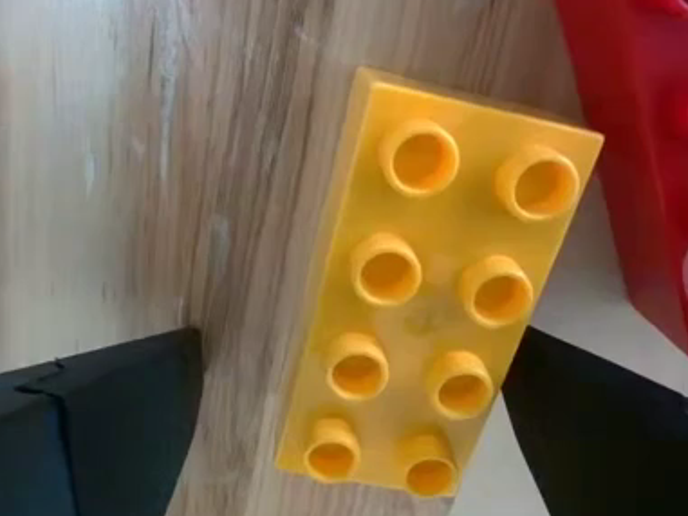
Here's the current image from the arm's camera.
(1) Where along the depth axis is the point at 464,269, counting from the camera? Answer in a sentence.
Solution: Its depth is about 7.8 cm.
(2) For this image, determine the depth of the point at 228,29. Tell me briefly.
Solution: 8.1 cm.
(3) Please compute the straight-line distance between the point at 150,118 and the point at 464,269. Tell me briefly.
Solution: 5.0 cm or so.
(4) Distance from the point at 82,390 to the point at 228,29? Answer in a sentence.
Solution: My estimate is 5.2 cm.
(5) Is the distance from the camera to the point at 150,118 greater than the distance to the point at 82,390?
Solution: Yes.
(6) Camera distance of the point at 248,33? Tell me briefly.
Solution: Estimated at 8.2 cm.
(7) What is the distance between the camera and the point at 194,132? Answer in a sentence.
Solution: I'd say 8.6 cm.
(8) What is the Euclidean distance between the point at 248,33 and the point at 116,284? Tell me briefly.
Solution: Looks like 4.5 cm.
